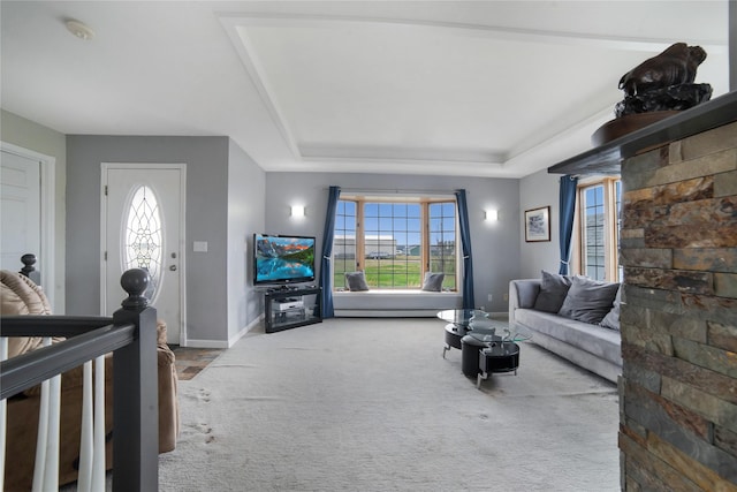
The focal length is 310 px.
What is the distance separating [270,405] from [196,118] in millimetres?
2705

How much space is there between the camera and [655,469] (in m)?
0.89

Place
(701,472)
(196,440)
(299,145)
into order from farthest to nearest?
(299,145) → (196,440) → (701,472)

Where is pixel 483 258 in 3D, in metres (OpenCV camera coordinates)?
(1.96, 0.22, 5.32)

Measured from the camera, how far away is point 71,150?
350cm

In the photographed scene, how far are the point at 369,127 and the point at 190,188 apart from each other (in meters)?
2.18

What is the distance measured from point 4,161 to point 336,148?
11.2ft

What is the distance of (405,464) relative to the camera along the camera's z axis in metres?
1.65

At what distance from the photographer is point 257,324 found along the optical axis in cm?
455

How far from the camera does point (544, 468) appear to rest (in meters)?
1.63

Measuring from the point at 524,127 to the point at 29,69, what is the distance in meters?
4.58

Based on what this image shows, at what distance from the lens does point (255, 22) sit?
178 cm

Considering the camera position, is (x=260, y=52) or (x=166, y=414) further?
(x=260, y=52)

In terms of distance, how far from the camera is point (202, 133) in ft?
11.2

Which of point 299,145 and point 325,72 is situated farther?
point 299,145

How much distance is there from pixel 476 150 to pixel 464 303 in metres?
2.42

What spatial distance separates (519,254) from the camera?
539 centimetres

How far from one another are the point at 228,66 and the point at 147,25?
493 millimetres

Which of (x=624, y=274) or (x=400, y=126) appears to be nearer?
(x=624, y=274)

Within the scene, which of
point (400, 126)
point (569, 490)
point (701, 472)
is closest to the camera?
point (701, 472)

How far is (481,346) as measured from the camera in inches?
107

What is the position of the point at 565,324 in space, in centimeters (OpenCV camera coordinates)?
(197, 78, 311)

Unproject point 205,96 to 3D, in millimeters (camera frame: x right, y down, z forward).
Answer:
(-1367, -1256, 2613)
